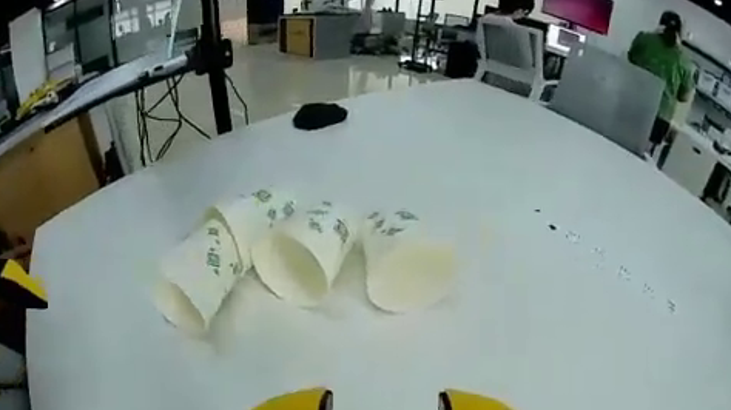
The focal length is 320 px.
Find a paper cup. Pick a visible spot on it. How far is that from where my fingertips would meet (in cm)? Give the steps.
Where the fingertips would meet: pixel (410, 365), depth: about 12.8 cm
Paper cup: pixel (296, 259), depth: about 23.8 cm
Forward = object depth - fingertip depth = 23.8 - 12.8 = 11.0 cm
Right of the fingertips: about -7.6 cm
Down from the fingertips: about -3.5 cm
Total distance = sqrt(forward^2 + right^2 + down^2) = sqrt(11.0^2 + (-7.6)^2 + (-3.5)^2) = 13.8 cm
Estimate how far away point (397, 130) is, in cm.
55.6
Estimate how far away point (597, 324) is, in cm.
26.5
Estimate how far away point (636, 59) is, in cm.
127.4
